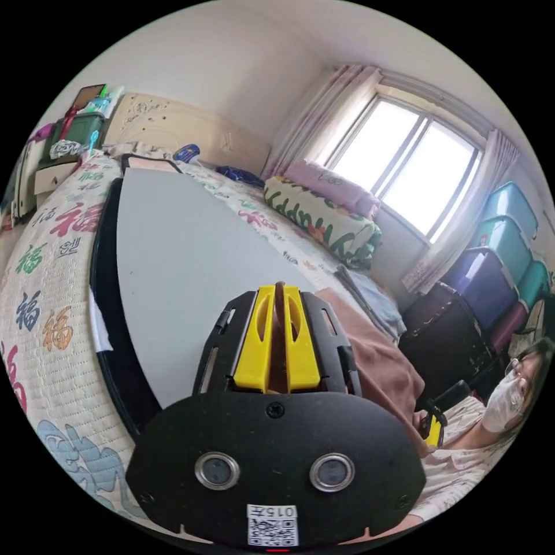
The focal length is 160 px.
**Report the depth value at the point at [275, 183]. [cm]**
115.3 cm

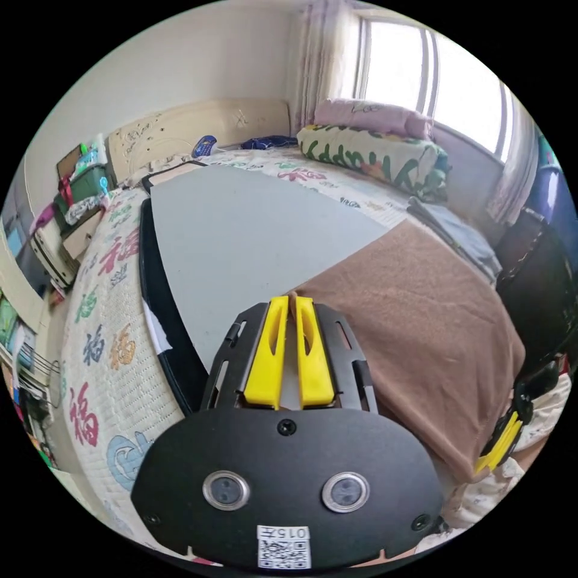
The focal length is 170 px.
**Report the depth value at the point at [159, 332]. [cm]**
17.9 cm

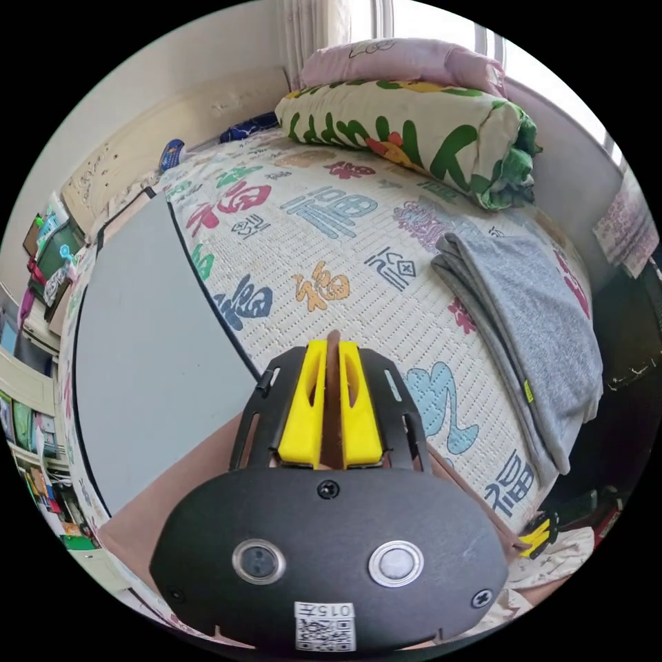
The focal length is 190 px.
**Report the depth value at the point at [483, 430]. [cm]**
16.3 cm

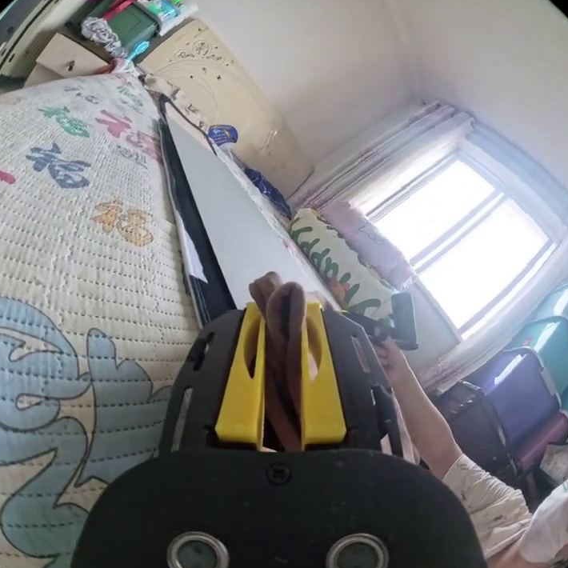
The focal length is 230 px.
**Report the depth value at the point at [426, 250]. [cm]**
175.1 cm

